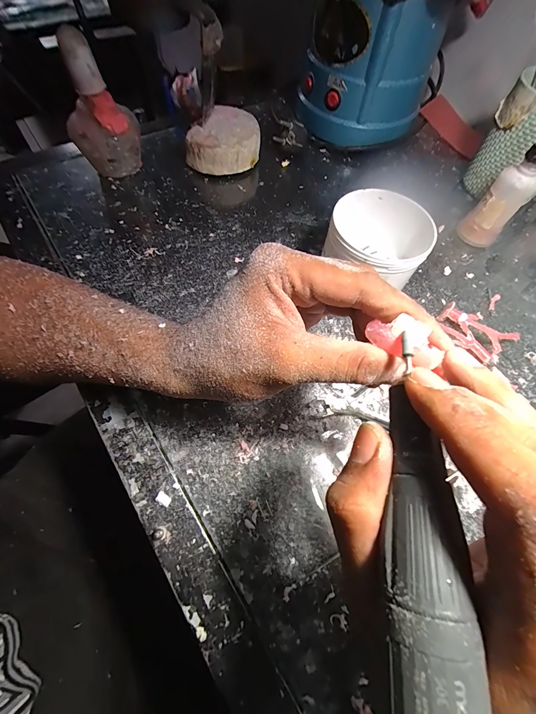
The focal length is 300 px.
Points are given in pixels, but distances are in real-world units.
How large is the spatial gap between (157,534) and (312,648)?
118 mm

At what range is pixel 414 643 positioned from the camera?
0.081 meters

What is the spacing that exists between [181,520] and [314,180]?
0.401m

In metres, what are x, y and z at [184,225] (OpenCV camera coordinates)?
(-0.094, -0.149, 0.338)

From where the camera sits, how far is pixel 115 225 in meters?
0.330

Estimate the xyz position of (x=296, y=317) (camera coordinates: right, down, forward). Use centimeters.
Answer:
(1.4, -2.0, 14.8)

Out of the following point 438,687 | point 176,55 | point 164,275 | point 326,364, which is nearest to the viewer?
point 438,687

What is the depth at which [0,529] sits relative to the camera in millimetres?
359

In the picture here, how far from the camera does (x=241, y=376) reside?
14.9 cm

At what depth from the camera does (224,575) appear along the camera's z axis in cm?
19.5

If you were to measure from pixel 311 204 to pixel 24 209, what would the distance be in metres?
0.333

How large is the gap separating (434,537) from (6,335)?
0.841 ft

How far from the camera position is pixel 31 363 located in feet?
0.659

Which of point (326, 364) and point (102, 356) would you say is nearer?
point (326, 364)

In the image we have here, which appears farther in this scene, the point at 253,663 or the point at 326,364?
the point at 253,663

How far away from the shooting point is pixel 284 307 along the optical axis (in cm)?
14.4

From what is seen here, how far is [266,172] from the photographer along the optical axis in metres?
0.389

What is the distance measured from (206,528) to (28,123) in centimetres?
119.7

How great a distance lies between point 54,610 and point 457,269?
0.508 m

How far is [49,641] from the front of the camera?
0.242m

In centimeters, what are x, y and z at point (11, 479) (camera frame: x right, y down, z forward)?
(-34.6, 16.5, 40.4)

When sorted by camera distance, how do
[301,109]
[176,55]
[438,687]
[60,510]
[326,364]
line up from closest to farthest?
[438,687]
[326,364]
[60,510]
[301,109]
[176,55]
